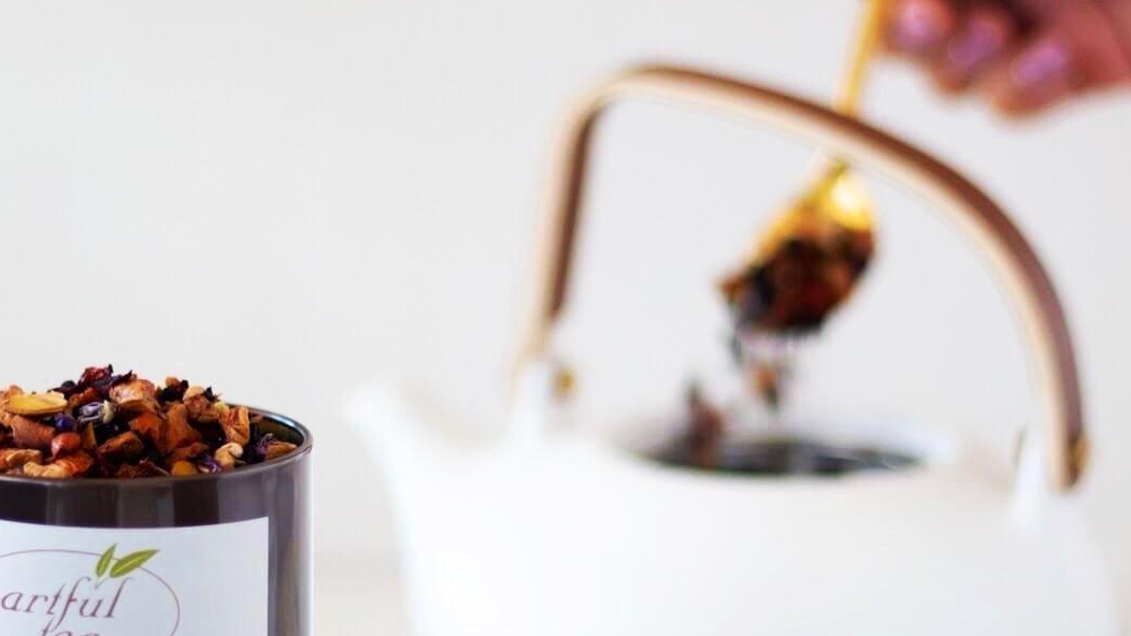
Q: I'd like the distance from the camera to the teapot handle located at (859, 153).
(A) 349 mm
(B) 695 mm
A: B
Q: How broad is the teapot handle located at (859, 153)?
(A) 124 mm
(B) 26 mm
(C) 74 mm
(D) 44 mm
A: A
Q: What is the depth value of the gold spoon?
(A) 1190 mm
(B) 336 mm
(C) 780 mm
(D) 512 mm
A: C
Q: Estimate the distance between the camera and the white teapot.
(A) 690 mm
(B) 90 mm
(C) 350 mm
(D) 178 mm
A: A
